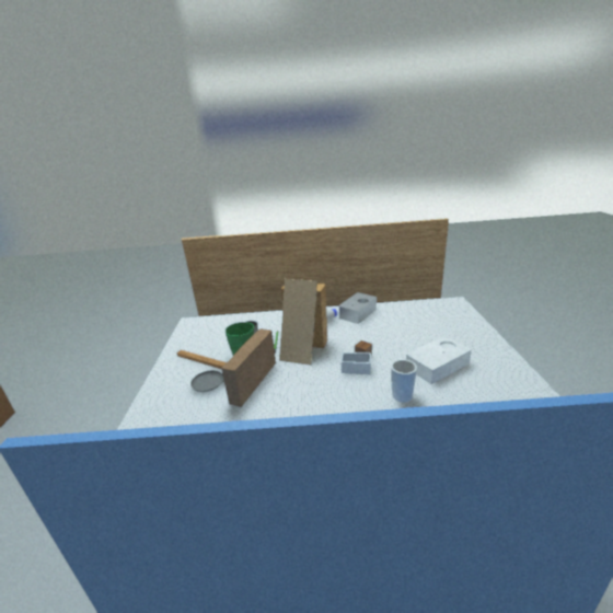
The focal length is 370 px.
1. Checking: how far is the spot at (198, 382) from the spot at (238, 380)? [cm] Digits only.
18.6
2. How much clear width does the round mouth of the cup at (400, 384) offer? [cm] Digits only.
5.2
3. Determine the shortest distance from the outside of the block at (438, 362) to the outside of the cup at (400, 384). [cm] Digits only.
6.1
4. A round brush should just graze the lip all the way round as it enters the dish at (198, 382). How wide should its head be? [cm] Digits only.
8.6
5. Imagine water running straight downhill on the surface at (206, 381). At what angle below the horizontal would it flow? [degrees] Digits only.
1
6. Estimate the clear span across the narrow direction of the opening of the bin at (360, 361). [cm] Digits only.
4.1
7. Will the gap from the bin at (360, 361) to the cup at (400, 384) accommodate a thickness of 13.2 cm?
no
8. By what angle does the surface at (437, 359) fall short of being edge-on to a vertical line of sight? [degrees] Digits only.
89
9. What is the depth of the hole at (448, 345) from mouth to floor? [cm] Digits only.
1.0
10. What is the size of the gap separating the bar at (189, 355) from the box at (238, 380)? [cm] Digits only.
9.3
